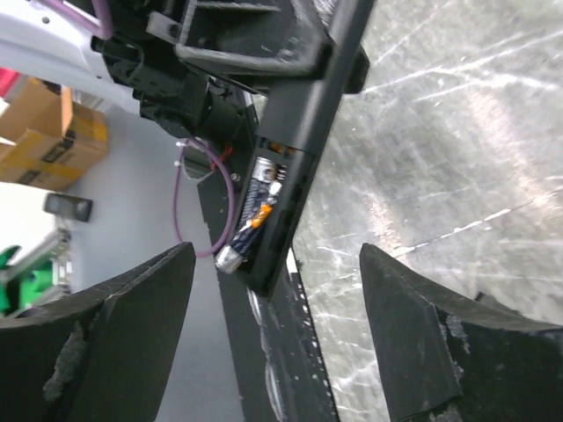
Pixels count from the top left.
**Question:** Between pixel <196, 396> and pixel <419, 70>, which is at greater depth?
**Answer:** pixel <196, 396>

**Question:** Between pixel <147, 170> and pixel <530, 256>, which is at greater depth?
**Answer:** pixel <147, 170>

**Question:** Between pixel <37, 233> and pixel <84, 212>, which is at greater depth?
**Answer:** pixel <37, 233>

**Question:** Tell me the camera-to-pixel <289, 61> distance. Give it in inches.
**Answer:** approximately 4.9 in

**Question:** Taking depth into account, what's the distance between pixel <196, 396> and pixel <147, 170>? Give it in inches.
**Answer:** approximately 14.7 in

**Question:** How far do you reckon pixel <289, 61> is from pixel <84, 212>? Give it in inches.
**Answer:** approximately 27.3 in

